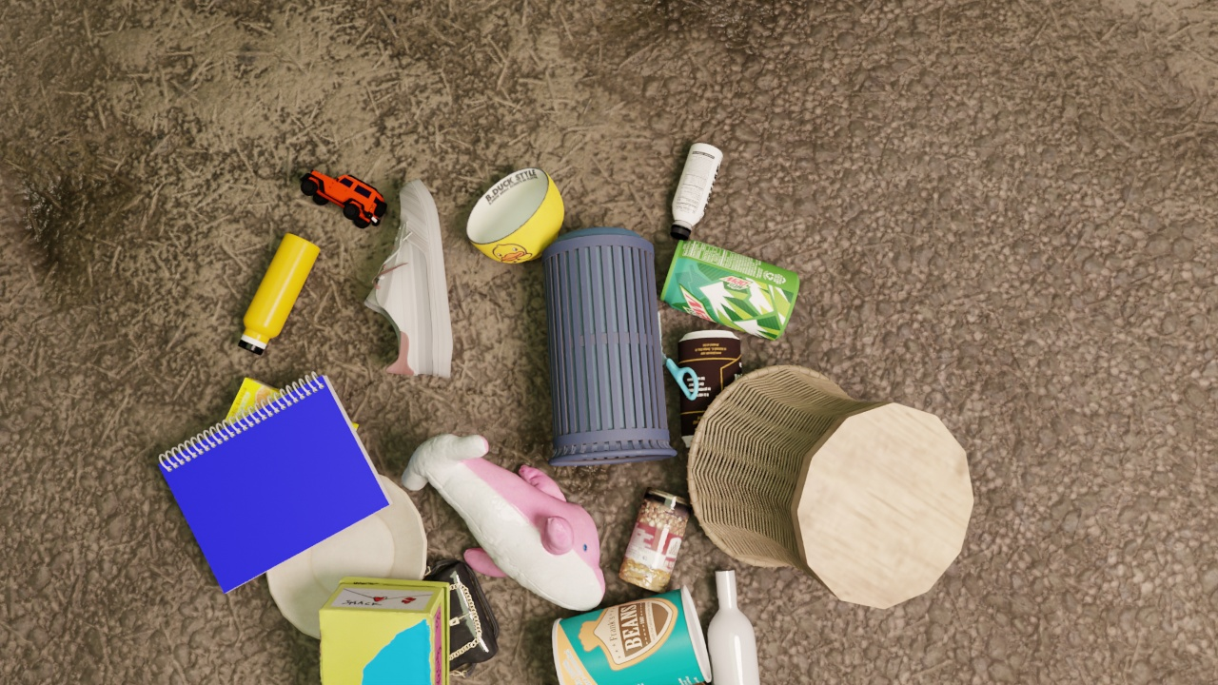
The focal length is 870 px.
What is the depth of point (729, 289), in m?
0.965
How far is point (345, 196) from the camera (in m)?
1.019
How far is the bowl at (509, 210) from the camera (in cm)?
101.7
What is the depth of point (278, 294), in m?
1.005
